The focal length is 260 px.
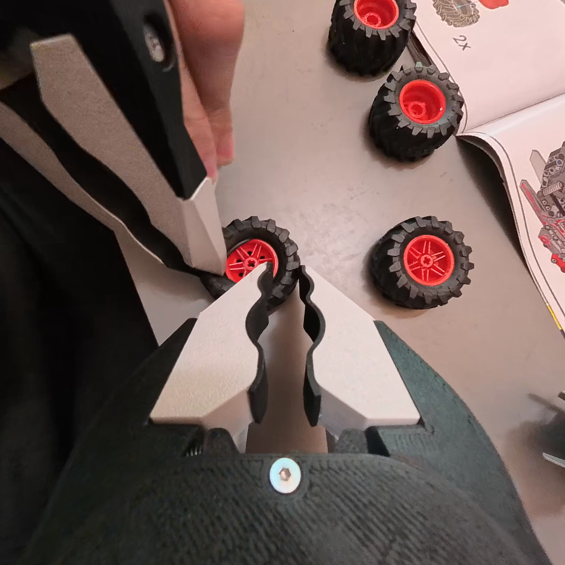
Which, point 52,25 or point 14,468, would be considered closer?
point 52,25

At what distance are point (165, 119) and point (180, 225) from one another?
40 mm

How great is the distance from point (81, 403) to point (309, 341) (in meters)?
0.153

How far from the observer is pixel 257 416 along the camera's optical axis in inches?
3.02

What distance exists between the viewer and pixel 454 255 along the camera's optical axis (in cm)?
15.6

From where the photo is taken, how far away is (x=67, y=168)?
0.094m

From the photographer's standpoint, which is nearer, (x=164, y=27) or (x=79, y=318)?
(x=164, y=27)

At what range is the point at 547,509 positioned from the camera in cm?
15.6

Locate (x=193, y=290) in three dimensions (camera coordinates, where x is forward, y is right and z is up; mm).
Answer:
(166, -56, -6)

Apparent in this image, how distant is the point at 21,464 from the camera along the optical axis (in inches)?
5.94

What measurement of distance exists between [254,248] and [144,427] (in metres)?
0.107

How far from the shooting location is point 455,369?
16.8 cm

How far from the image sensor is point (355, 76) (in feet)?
0.654

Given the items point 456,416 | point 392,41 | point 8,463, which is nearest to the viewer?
point 456,416

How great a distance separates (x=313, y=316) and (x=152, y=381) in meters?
0.058

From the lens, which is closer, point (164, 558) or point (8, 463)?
point (164, 558)

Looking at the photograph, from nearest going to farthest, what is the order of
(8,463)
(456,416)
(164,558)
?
(164,558), (456,416), (8,463)

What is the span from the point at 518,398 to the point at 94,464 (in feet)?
0.747

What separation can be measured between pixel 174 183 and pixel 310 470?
0.082 m

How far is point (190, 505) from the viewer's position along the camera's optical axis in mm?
44

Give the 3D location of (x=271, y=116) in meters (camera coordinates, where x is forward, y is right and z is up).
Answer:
(0.189, -0.007, 0.115)

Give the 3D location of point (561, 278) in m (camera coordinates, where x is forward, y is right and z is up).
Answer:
(0.182, 0.196, 0.002)

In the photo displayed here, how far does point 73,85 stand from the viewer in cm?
6.3
